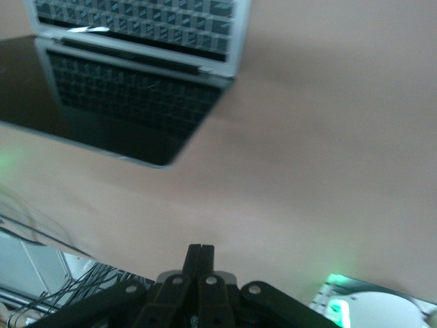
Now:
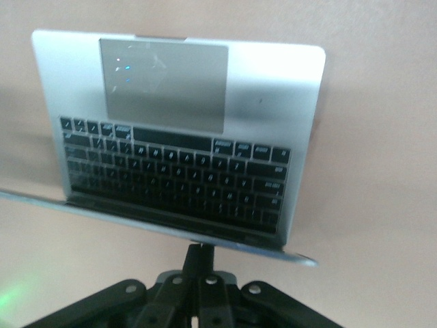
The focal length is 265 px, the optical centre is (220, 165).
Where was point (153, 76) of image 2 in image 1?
out of view
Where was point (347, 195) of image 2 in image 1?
[290, 20]
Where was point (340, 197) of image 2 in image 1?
[284, 22]
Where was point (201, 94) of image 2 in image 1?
out of view
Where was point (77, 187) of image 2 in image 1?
[43, 17]
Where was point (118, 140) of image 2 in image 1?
out of view
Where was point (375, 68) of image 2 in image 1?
out of view
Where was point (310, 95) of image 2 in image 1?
out of view
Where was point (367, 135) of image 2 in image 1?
out of view
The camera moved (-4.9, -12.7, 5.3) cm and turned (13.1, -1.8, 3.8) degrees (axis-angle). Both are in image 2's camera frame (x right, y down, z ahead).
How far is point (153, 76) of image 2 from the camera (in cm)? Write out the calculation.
Same point in image 1: out of view, so can't triangulate
Depth ≈ 26.3 cm
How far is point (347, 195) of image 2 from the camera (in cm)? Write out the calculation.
Same point in image 1: (290, 20)
Lens distortion: small
With the camera's turn undone = (290, 20) rotated by (-13.1, 1.8, -3.8) degrees = (285, 86)
Disparity in y = 86 - 195 = -109 px
Pixels from centre = 86 - 165 = -79 px
Depth = (focal length × move down - pixels from centre × move ahead) / disparity = (265 × (-12.7) - (-79) × 5.3) / (-109) = (-3365.5 - (-418.7)) / (-109) = -2946.8 / (-109) = 27.0 cm
